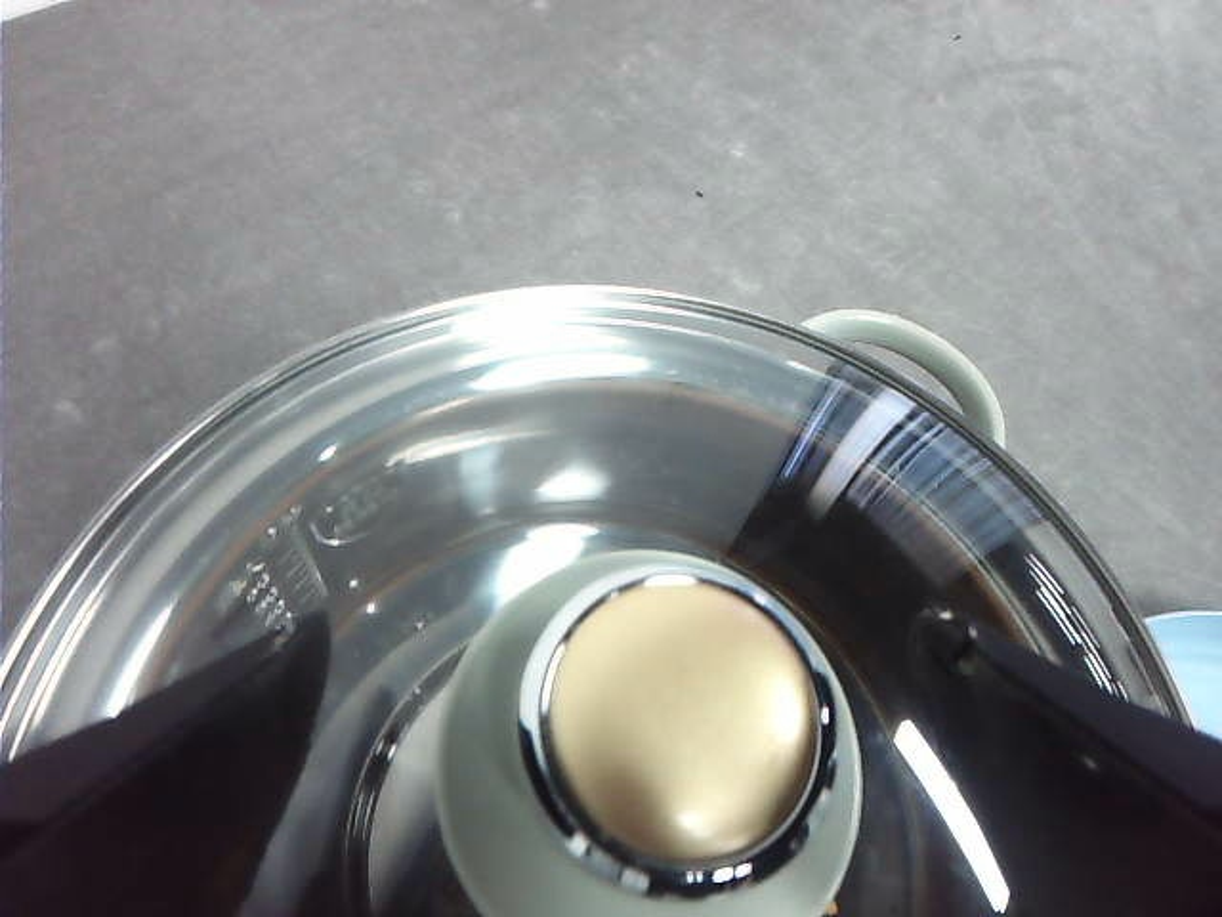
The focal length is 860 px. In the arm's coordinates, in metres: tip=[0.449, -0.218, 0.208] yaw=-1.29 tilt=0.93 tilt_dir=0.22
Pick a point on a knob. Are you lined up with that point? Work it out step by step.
Knob: pixel (653, 721)
Spot straight below the gripper: (624, 634)
Error right in the image ≈ 0.004 m
Error up in the image ≈ -0.014 m
Image right, in the arm's axes = (cos(yaw), sin(yaw)) = (cos(-1.29), sin(-1.29)) = (0.277, -0.961)
Image up, in the arm's axes = (-sin(yaw), cos(yaw)) = (0.961, 0.277)
Move = error right × image right + error up × image up = 0.004 × (0.277, -0.961) + (-0.014) × (0.961, 0.277) = (-0.012, -0.008) m
Target = tip + move = (0.449, -0.218) + (-0.012, -0.008) = (0.437, -0.226) m
Distance to move = √((-0.012)² + (-0.008)²) = 0.014 m
Lined up (within 0.02 m)? 0.014 < 0.02, so yes
